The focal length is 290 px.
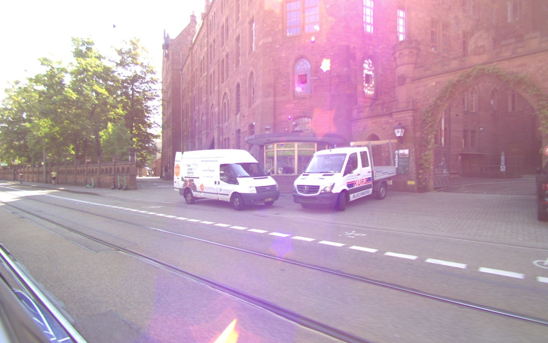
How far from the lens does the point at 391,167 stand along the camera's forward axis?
13.9 meters

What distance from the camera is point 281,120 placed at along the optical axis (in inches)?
744

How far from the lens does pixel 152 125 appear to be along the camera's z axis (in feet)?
148

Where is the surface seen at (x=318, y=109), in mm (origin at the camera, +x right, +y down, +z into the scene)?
(2791, -3739, 18152)

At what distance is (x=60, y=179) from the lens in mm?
35757

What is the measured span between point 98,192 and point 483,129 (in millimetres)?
31651

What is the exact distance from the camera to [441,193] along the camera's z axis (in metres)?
13.7

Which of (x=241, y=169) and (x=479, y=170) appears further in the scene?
(x=479, y=170)

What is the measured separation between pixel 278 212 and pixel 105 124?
105 ft

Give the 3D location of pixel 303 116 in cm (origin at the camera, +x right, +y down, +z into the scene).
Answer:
(188, -338, 1849)

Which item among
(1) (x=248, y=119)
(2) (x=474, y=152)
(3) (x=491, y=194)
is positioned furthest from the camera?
(2) (x=474, y=152)

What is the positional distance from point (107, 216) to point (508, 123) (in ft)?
98.5

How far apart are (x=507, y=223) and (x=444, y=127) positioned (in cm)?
980

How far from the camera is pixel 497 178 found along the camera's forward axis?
20184 mm

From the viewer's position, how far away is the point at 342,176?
10569 mm

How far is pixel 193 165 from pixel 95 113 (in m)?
32.9

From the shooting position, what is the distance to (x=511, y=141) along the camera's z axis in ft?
80.6

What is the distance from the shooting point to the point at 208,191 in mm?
12869

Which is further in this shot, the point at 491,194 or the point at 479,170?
the point at 479,170

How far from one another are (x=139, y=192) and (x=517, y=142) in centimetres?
3080

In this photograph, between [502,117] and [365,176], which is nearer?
[365,176]

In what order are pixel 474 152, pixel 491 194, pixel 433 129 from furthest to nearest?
1. pixel 474 152
2. pixel 433 129
3. pixel 491 194

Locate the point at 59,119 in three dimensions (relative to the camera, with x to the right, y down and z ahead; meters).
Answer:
(-22.74, -5.39, 30.35)
